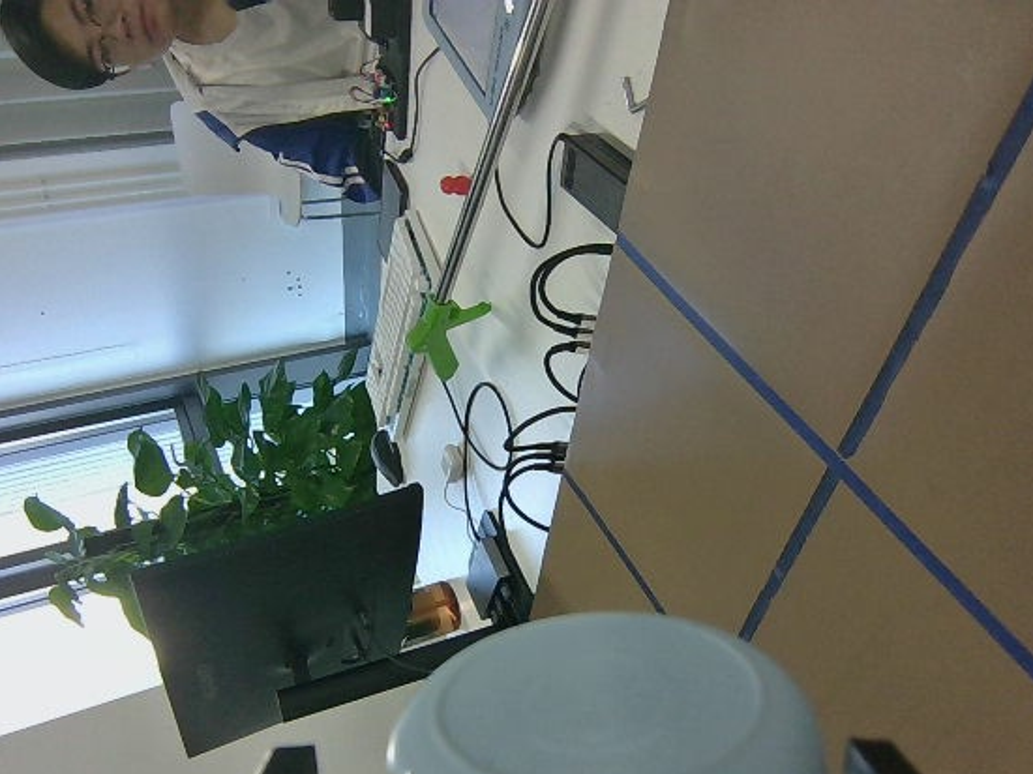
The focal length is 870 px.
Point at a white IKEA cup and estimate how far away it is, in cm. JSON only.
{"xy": [600, 754], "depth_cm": 10.6}
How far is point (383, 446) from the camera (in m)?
1.550
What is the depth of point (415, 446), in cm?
142.8
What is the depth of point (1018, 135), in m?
0.345
